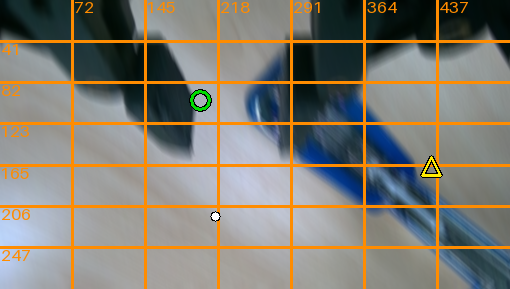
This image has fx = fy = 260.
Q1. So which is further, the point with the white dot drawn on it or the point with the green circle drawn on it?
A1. The point with the white dot drawn on it.

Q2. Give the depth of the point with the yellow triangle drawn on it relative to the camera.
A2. About 20.8 centimetres.

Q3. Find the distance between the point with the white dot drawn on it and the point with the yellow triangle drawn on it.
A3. About 17.6 centimetres.

